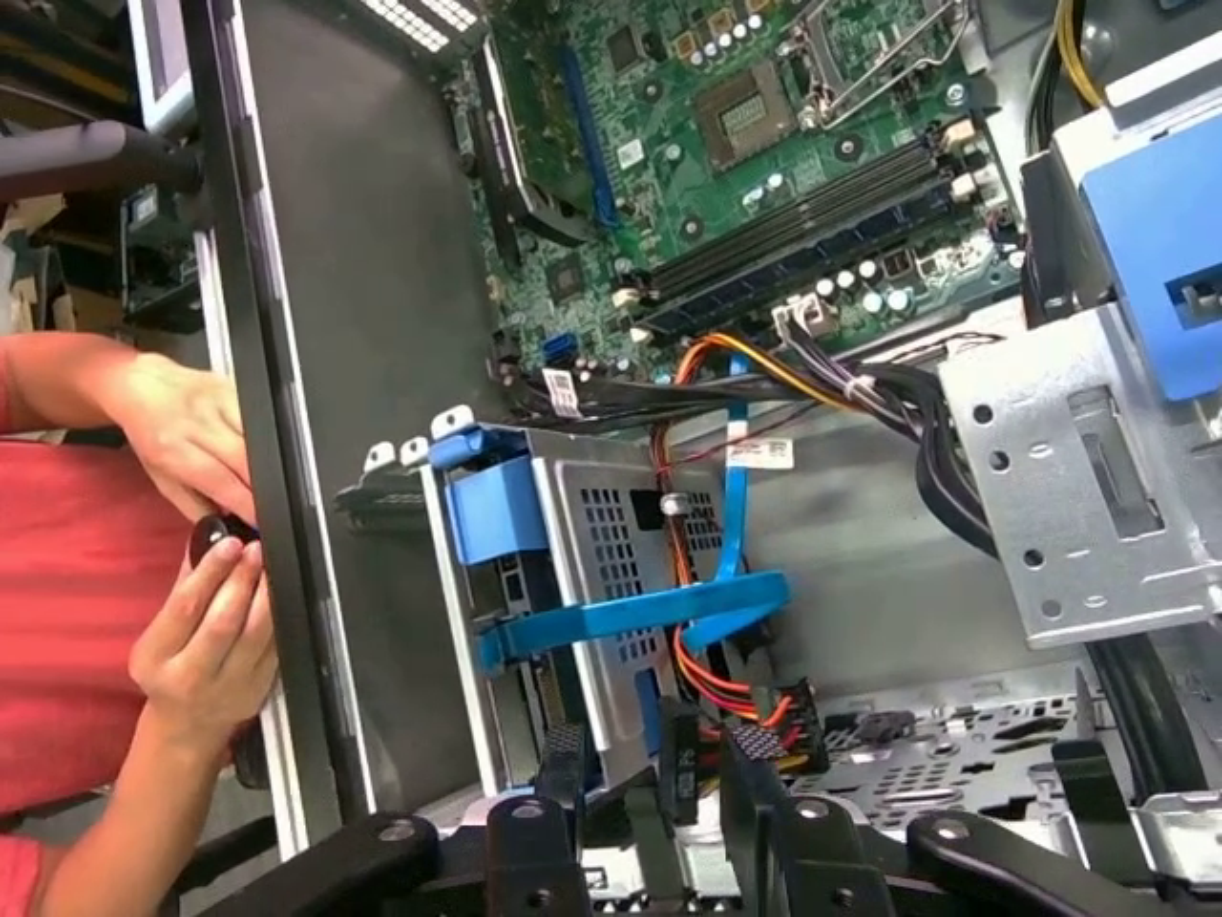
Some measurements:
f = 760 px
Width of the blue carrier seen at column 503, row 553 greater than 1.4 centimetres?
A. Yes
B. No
A
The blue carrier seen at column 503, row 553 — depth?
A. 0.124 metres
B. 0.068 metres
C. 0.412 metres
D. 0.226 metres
D
